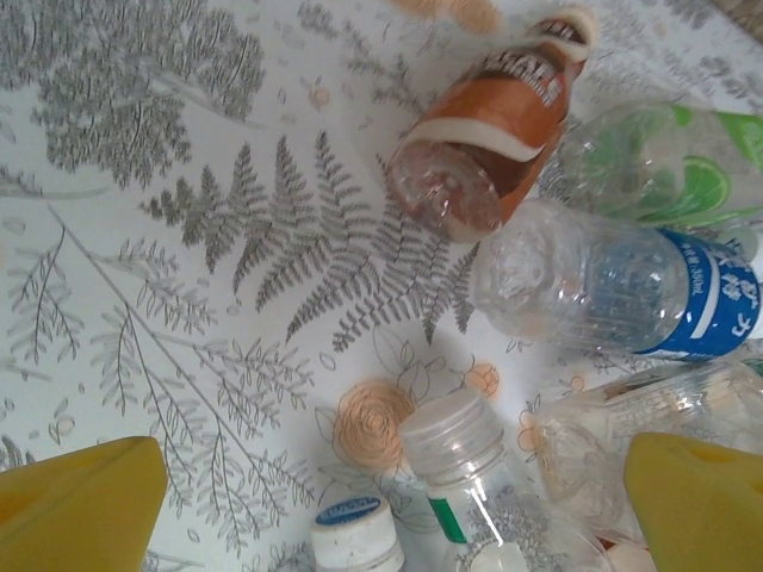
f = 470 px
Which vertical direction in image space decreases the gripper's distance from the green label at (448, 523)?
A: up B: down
B

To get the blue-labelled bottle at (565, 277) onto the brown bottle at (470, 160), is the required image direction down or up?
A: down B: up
B

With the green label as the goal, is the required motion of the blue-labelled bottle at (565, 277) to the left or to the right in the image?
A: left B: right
A

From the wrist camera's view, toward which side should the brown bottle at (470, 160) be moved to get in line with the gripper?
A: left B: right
A

